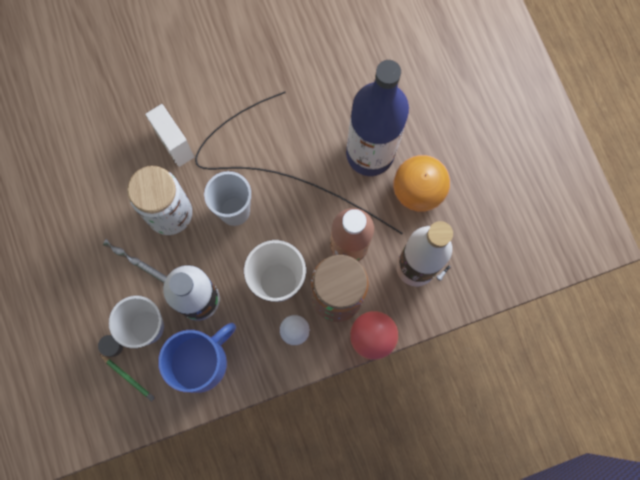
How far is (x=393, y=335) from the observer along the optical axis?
1.09 meters

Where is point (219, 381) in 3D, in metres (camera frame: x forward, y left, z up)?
(1.121, 0.146, -0.205)

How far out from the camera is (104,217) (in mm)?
1178

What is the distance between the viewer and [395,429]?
179.4 centimetres

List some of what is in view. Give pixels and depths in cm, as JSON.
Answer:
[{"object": "bottle", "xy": [425, 254], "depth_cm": 99.5}]

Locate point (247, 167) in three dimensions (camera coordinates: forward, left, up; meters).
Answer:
(1.193, 0.112, 0.112)

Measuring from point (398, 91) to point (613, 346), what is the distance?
3.717 feet

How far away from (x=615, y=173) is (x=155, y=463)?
131.4 cm

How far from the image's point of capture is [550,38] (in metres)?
2.00

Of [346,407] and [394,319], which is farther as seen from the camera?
[346,407]

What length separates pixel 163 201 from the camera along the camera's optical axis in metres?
1.04

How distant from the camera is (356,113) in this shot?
101.0 cm

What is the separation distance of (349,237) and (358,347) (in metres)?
0.16

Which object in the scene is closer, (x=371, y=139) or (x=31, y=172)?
(x=371, y=139)

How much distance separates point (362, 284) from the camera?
100.7 cm

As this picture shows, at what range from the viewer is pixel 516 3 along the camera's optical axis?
1.26 meters

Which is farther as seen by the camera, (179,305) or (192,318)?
(192,318)

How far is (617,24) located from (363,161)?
1216 millimetres
